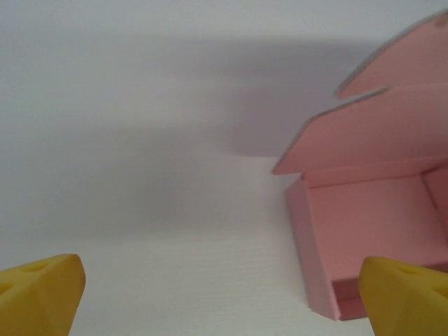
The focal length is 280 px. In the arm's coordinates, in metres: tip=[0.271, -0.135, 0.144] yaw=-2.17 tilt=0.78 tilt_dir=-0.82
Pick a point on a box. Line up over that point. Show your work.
Box: pixel (371, 224)
Going straight down, the gripper lands at: (192, 260)
Offset right in the image ≈ 0.168 m
Offset up in the image ≈ 0.031 m
Image right, in the arm's axes = (cos(yaw), sin(yaw)) = (cos(-2.17), sin(-2.17)) = (-0.564, -0.826)
Image up, in the arm's axes = (-sin(yaw), cos(yaw)) = (0.826, -0.564)
Move = offset right × image right + offset up × image up = 0.168 × (-0.564, -0.826) + 0.031 × (0.826, -0.564) = (-0.069, -0.156) m
Goal = tip + move = (0.271, -0.135) + (-0.069, -0.156) = (0.202, -0.291) m
Distance to move = √((-0.069)² + (-0.156)²) = 0.171 m
Lined up before the move (within 0.02 m)? 0.171 ≥ 0.02, so no
